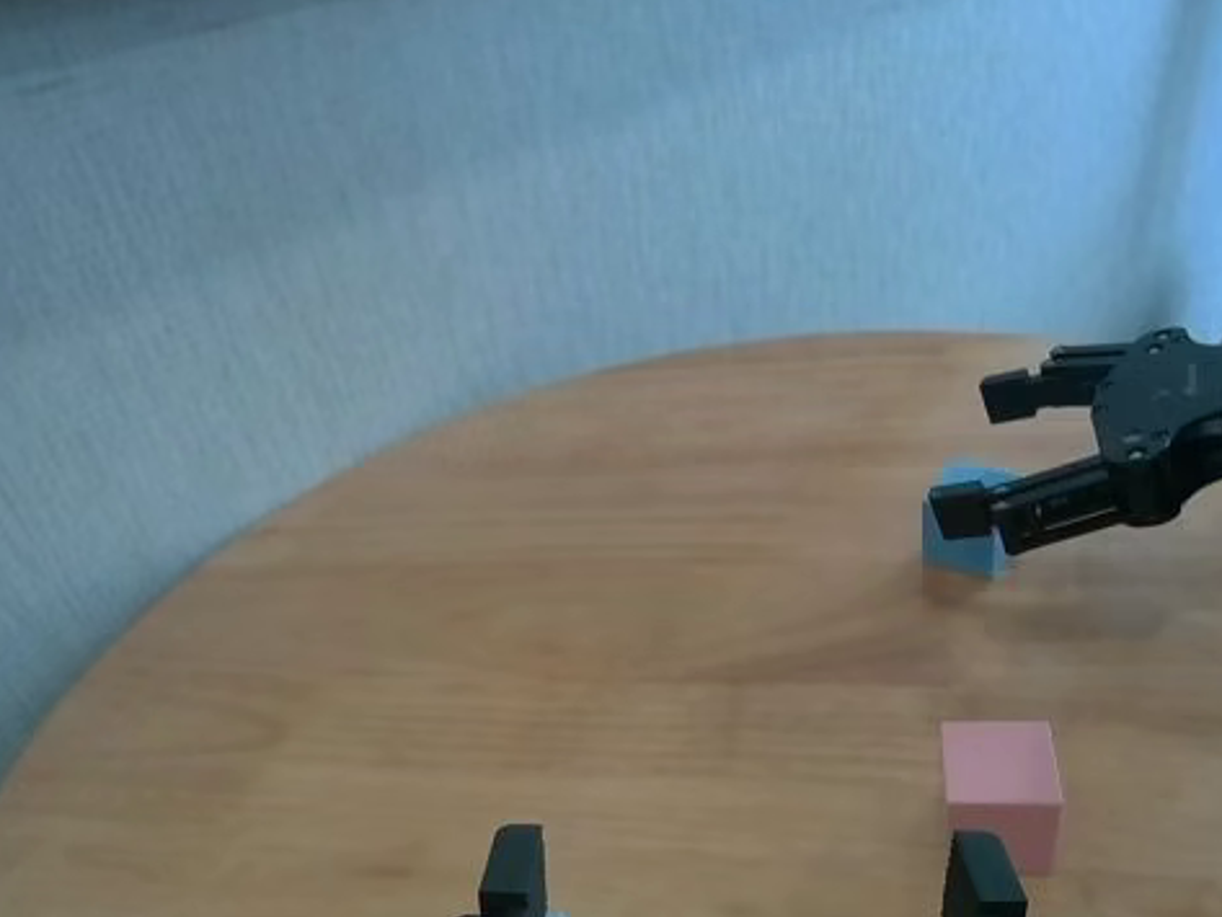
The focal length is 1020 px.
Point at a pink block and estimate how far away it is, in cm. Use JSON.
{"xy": [995, 760], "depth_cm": 27.9}
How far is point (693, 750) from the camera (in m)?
0.341
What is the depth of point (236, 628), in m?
0.437
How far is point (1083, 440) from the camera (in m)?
0.463
